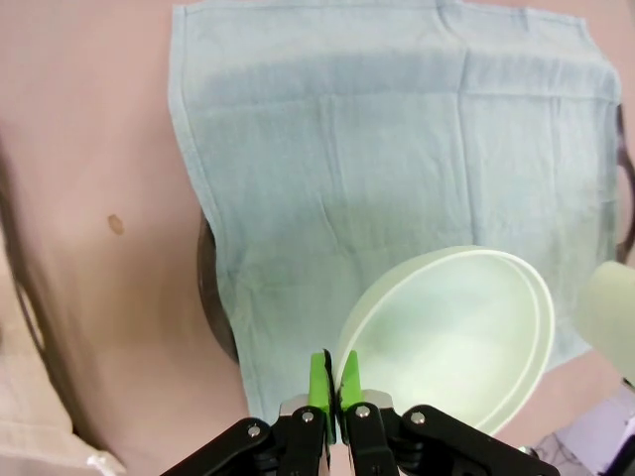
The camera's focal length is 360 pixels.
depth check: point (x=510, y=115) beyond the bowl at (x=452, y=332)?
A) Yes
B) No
A
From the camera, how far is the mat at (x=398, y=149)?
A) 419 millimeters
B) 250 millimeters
B
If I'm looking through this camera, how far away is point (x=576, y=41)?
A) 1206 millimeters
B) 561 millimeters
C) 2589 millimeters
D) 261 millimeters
D
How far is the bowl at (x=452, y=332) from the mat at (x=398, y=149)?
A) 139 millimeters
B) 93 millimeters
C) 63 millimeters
A
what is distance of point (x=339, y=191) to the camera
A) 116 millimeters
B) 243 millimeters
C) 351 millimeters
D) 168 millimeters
B
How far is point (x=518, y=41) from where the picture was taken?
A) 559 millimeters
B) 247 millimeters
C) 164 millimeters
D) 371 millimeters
B
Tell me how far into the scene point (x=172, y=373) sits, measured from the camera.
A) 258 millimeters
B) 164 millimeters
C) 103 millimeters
A
